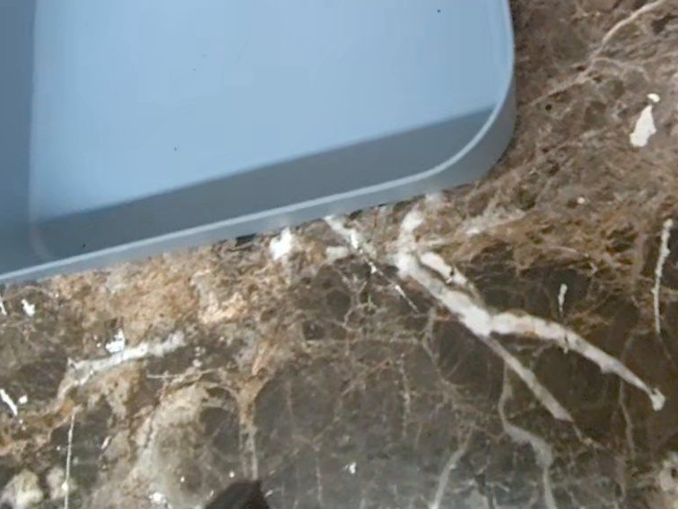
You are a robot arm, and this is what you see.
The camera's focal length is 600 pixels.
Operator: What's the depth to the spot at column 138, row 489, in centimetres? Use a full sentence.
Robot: Measured from the camera, the spot at column 138, row 489 is 21.1 centimetres away.
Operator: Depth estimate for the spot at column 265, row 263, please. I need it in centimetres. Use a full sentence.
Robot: Along the camera's viewing axis, the spot at column 265, row 263 is 20.0 centimetres out.
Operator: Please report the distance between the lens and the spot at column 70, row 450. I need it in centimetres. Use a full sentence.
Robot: The z-distance from the camera to the spot at column 70, row 450 is 22.4 centimetres.
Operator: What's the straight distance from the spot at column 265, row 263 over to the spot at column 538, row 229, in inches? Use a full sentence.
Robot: distance from the spot at column 265, row 263 to the spot at column 538, row 229 is roughly 3.4 inches
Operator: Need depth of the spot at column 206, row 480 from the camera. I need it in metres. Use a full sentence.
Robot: Along the camera's viewing axis, the spot at column 206, row 480 is 0.201 metres out.
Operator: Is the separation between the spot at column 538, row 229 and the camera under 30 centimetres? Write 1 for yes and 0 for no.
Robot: 1
